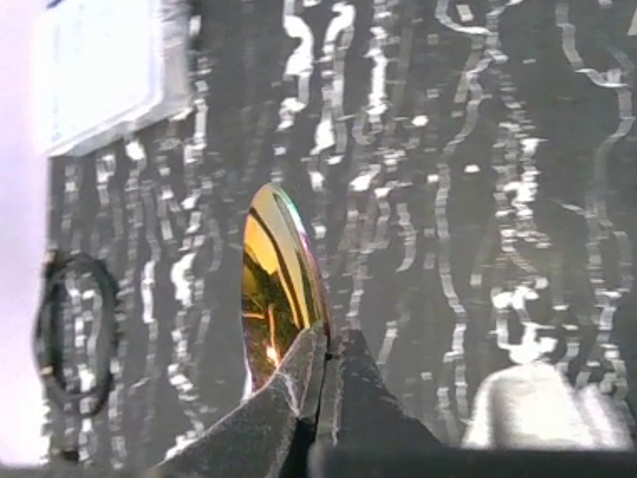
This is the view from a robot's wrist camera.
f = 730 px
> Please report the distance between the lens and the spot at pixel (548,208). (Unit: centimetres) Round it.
36 centimetres.
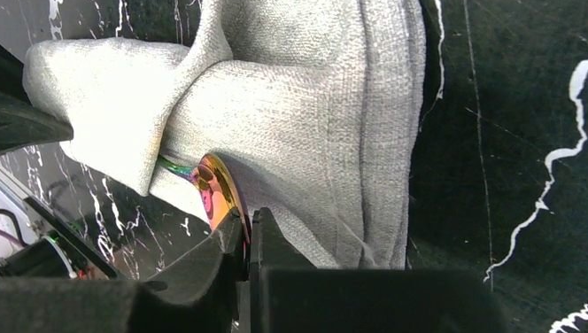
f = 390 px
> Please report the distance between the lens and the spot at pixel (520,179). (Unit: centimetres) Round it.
12 centimetres.
